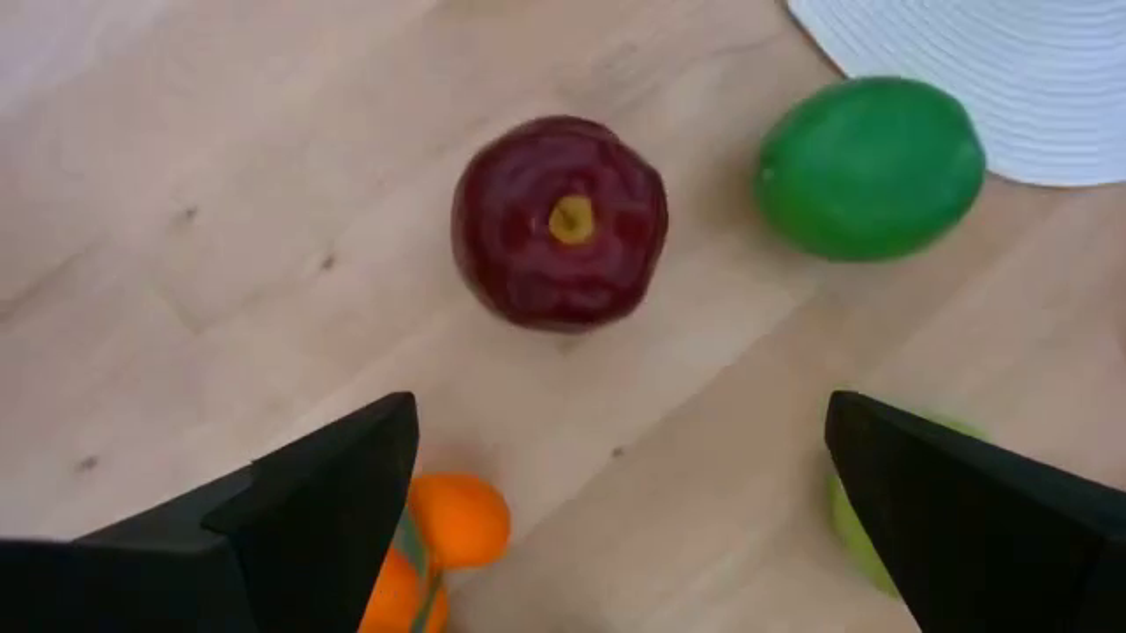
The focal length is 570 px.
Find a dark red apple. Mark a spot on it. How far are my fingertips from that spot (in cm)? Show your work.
Where the fingertips would meet: pixel (620, 421), depth ≈ 11.0 cm
Dark red apple: pixel (560, 224), depth ≈ 15.1 cm
Ahead = object depth - fingertip depth = 15.1 - 11.0 = 4.1 cm
Right of the fingertips ≈ -1.2 cm
Down from the fingertips ≈ -4.5 cm
Straight-line distance = √(ahead² + right² + down²) = √(4.1² + (-1.2)² + (-4.5)²) = 6.2 cm
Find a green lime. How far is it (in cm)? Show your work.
Position in the image: (871, 167)
Edges: (759, 168), (986, 168)
Span in the image = 986 - 759 = 227 px
Actual span ≈ 8.1 cm
Distance from the camera = focal length · actual span / span in the image = 570 · 8.1 / 227 = 20.3 cm
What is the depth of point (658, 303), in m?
0.239
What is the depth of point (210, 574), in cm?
5.5
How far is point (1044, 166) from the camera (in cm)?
26.7
